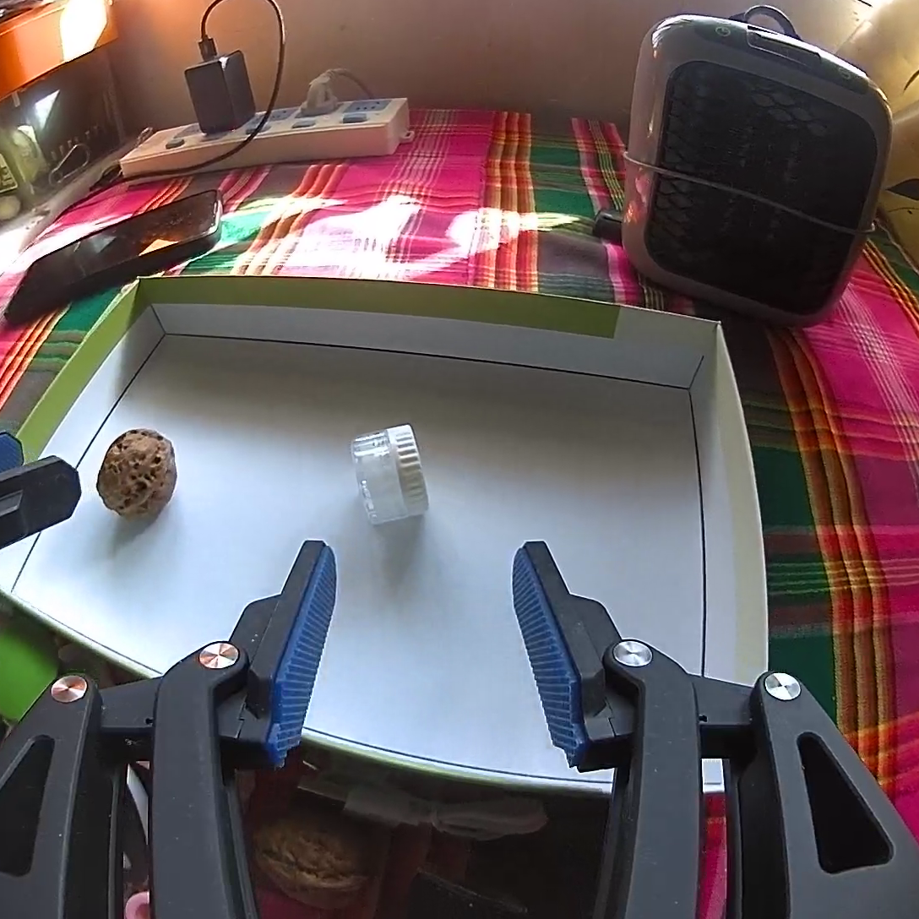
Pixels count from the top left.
Q: Sweeping a sheet leftward across the whole view, which ends up covered last: the white cap located at column 388, row 462 or the wrinkled brown walnut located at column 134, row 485?
A: The wrinkled brown walnut
Q: If you removed whichever of the wrinkled brown walnut or the white cap located at column 388, row 462 is further left in the image, which would remain?
A: The white cap
